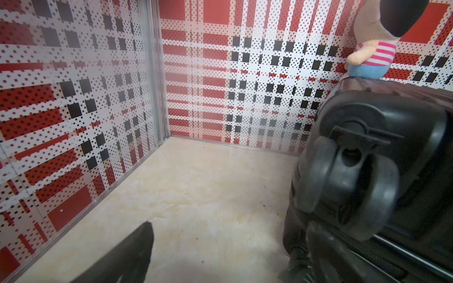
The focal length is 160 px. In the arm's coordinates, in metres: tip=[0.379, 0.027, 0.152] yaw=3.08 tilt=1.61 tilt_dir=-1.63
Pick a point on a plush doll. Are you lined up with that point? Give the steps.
Plush doll: at (386, 19)
Where the gripper would land if lowered straight down: below the picture
Gap right in the picture: about 0.275 m
Gap up in the picture: about 0.280 m
Picture right, in the arm's axes = (cos(yaw), sin(yaw)) = (cos(3.08), sin(3.08)) = (-0.998, 0.062)
Picture up, in the arm's axes = (-sin(yaw), cos(yaw)) = (-0.062, -0.998)
Move = gap right * picture right + gap up * picture up = 0.275 * (-0.998, 0.062) + 0.280 * (-0.062, -0.998) = (-0.292, -0.262) m
Goal = tip + move = (0.379, 0.027) + (-0.292, -0.262) = (0.087, -0.235) m
Length of the move = sqrt((-0.292)^2 + (-0.262)^2) = 0.392 m
Lined up (within 0.02 m)? 0.392 >= 0.02, so no
